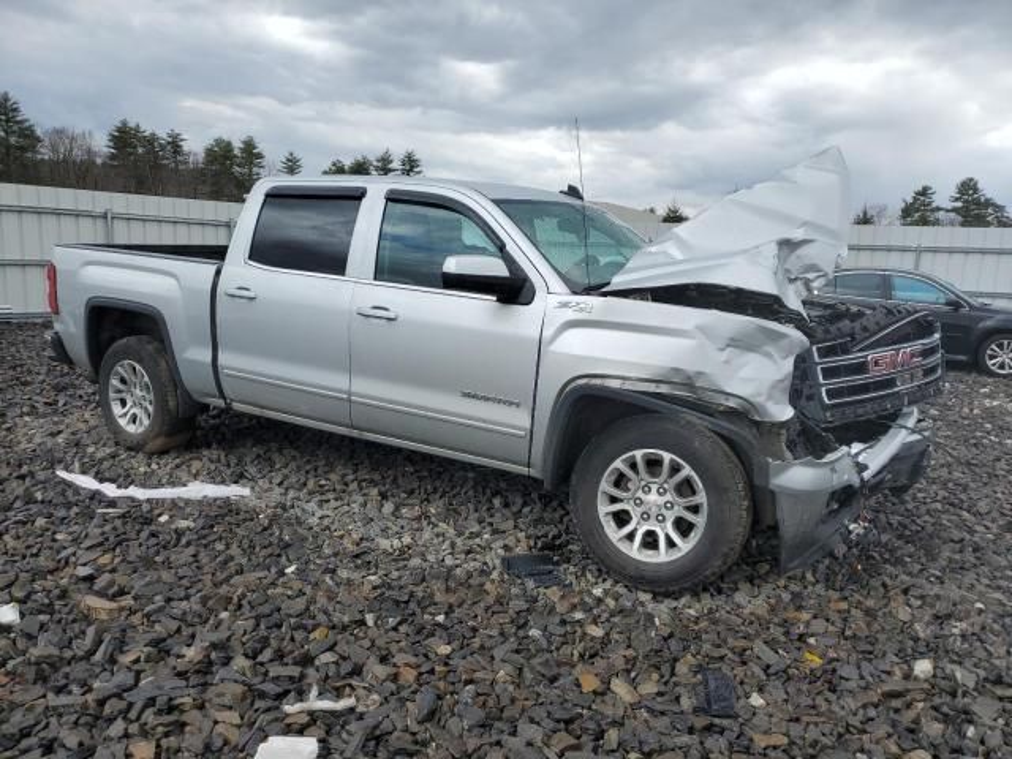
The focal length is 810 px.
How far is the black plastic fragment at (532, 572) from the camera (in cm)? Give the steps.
Edges: (502, 567), (560, 567)
True size ≈ 28.9 cm
Size in the image = 560 - 502 = 58 px
Depth = focal length * true size / size in the image = 810 * 28.9 / 58 = 403.6 cm
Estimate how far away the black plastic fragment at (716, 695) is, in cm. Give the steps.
Edges: (718, 667), (718, 717)
True size ≈ 18.6 cm
Size in the image = 717 - 667 = 50 px
Depth = focal length * true size / size in the image = 810 * 18.6 / 50 = 301.3 cm
